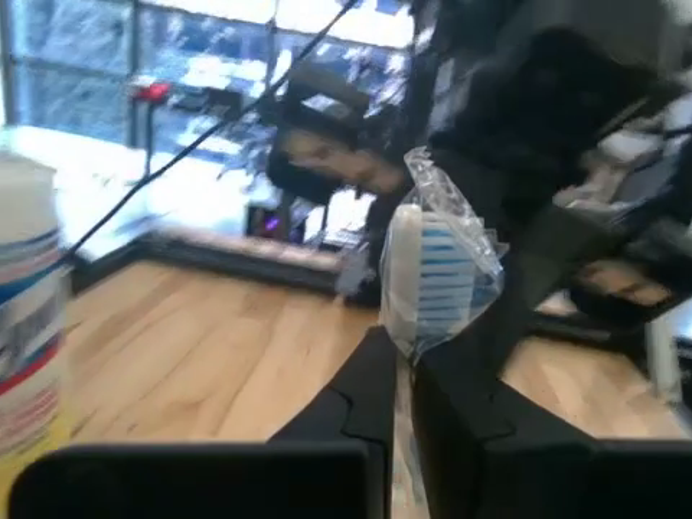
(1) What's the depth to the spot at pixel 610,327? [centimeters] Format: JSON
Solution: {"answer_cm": 21.5}
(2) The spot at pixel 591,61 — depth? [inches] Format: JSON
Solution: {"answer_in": 5.8}
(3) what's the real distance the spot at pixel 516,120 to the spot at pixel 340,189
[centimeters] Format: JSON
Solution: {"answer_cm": 7.6}
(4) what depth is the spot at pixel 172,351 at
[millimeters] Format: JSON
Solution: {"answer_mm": 489}
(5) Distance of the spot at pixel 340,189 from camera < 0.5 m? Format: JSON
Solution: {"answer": true}
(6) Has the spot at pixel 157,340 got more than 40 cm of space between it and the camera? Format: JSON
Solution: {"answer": true}
